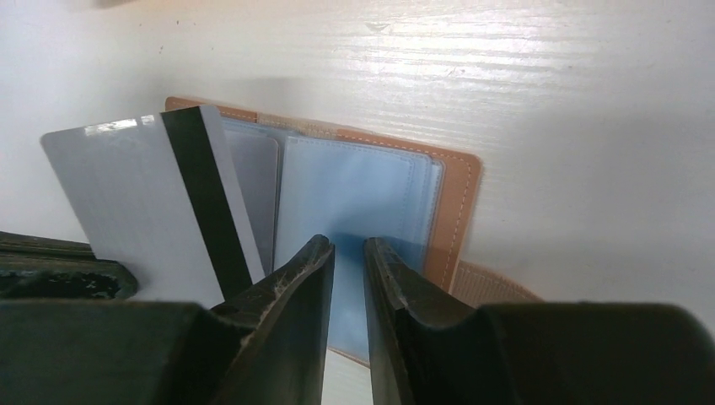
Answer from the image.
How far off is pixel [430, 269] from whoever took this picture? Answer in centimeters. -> 15 centimeters
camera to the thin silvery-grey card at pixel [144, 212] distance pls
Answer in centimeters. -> 13 centimeters
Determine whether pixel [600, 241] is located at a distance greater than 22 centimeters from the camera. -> no
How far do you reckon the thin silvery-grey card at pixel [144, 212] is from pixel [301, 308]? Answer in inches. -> 3 inches
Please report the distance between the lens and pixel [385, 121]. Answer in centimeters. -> 14 centimeters
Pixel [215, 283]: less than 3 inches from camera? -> no
